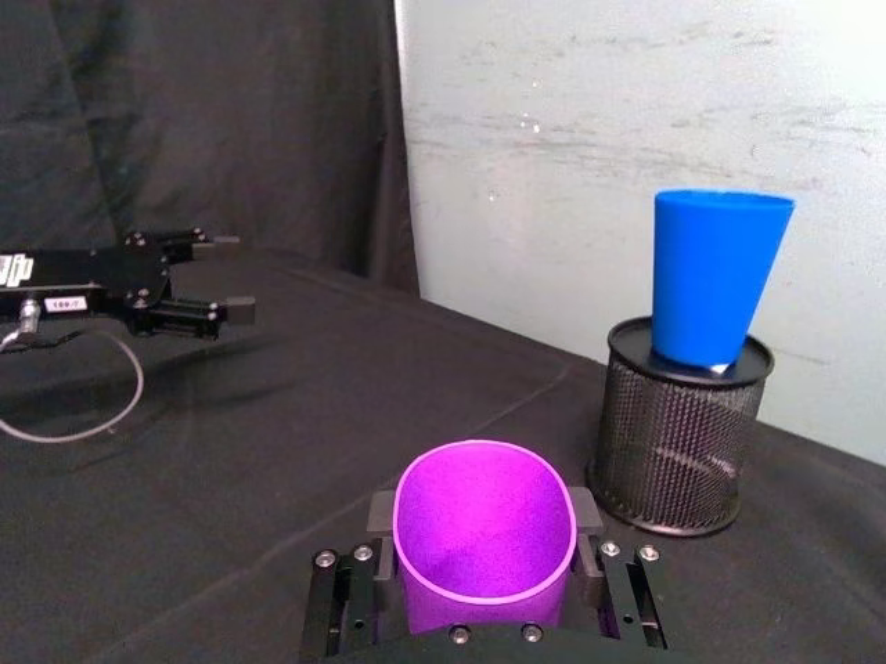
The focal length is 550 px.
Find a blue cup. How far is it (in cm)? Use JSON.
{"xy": [717, 238], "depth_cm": 24.8}
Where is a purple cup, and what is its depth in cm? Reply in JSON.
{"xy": [485, 515], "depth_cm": 17.4}
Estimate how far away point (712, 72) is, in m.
0.60
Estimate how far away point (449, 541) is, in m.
0.17
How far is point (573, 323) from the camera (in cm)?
84.5
